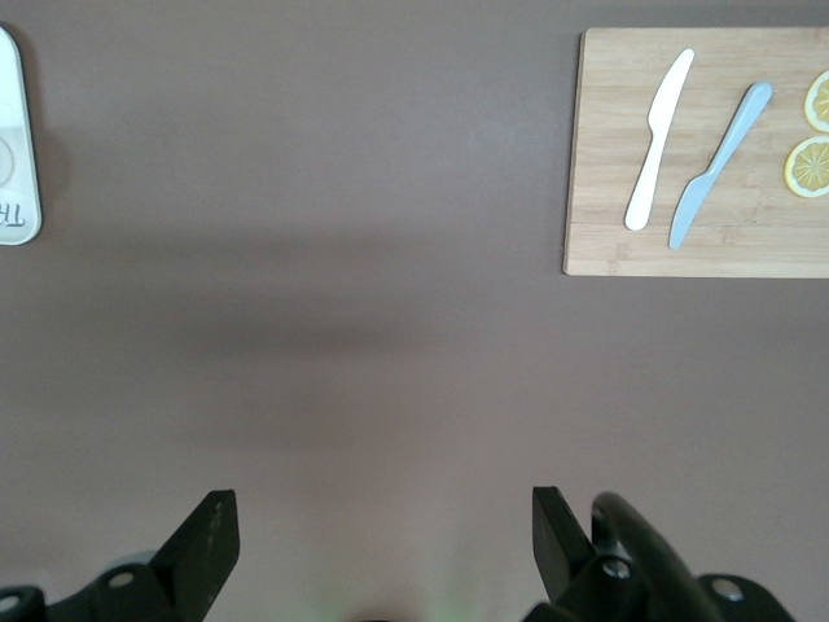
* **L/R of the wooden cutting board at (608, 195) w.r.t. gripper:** Right
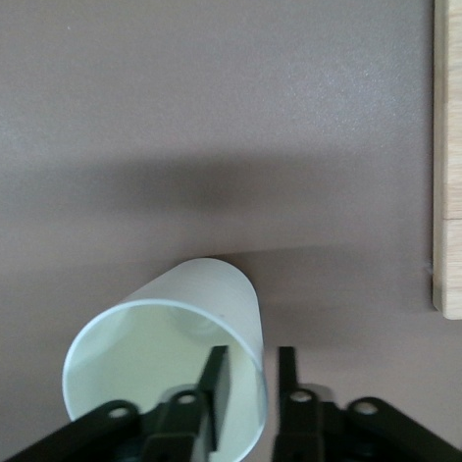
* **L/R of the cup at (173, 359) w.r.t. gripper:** Left
